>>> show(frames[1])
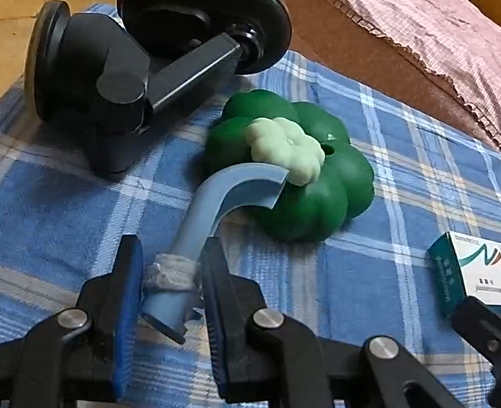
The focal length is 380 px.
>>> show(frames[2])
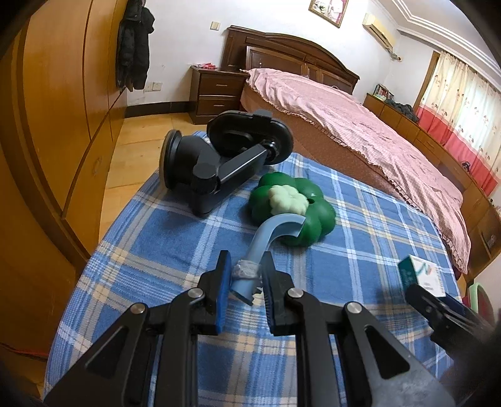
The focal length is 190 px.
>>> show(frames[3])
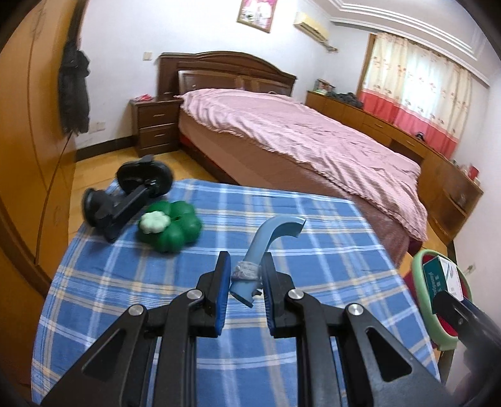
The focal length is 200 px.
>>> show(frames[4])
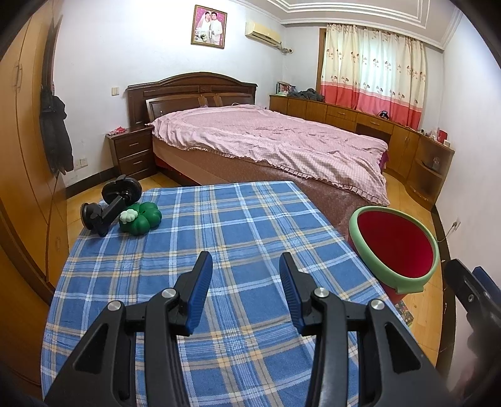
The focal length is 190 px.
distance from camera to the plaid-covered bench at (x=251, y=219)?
Approx. 0.400 m.

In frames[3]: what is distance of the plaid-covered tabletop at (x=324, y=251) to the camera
Approx. 0.298 m.

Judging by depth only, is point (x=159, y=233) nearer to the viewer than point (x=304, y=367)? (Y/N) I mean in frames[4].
N.

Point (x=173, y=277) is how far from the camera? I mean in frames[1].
Approx. 0.105 m.

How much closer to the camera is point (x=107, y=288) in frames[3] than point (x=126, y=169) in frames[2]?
0.826 m.

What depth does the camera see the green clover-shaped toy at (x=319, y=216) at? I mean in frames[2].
Approx. 0.183 m.

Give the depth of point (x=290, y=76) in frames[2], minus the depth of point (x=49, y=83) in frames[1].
1.390 m.

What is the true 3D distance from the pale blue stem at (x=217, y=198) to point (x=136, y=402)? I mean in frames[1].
Approx. 0.078 m.

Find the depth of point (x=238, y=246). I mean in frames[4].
Approx. 0.333 m.

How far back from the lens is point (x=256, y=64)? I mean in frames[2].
Approx. 1.503 m.

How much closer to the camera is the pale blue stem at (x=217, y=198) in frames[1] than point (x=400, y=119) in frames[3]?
2.064 m.

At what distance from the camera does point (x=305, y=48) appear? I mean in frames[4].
Approx. 2.643 m.

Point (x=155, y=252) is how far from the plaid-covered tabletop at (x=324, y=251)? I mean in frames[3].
Approx. 0.258 m.

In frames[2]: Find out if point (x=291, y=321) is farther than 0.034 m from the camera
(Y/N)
Y.

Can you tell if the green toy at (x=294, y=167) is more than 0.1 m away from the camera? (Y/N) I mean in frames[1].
Y.

